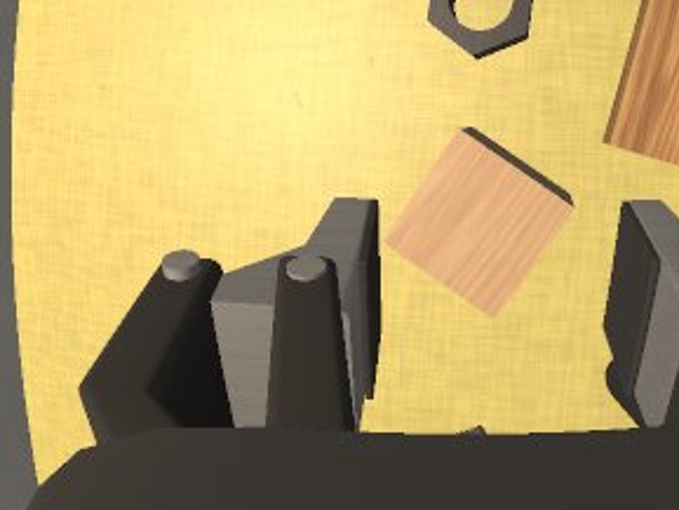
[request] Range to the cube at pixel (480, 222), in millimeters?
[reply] 230 mm
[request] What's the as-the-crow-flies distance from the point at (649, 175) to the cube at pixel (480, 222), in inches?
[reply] 3.2 in
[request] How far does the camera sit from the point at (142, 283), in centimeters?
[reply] 33.0 cm
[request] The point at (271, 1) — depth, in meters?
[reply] 0.285 m
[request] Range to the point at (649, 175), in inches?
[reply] 10.0 in
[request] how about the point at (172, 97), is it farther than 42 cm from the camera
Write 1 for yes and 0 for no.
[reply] 0
